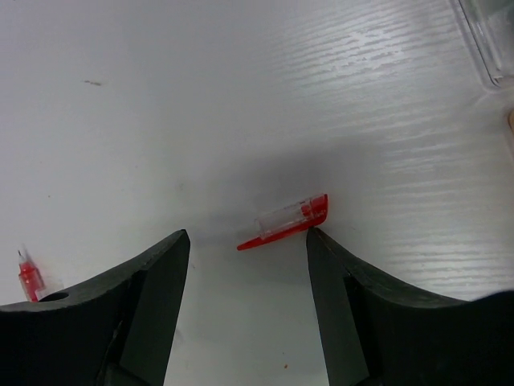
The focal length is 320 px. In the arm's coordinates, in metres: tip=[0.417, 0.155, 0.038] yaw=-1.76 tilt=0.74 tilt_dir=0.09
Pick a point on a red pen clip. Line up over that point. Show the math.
Red pen clip: pixel (279, 224)
Where the gripper would land: (252, 230)
Gap right in the picture ≈ 0.013 m
Gap up in the picture ≈ 0.005 m
Picture right, in the arm's axes = (cos(yaw), sin(yaw)) = (cos(-1.76), sin(-1.76)) = (-0.188, -0.982)
Picture up, in the arm's axes = (-sin(yaw), cos(yaw)) = (0.982, -0.188)
Move = gap right × picture right + gap up × picture up = 0.013 × (-0.188, -0.982) + 0.005 × (0.982, -0.188) = (0.002, -0.014) m
New position = tip + move = (0.417, 0.155) + (0.002, -0.014) = (0.419, 0.141) m
Distance to move = √(0.002² + (-0.014)²) = 0.014 m
Lined up already (within 0.02 m)? 0.014 < 0.02, so yes
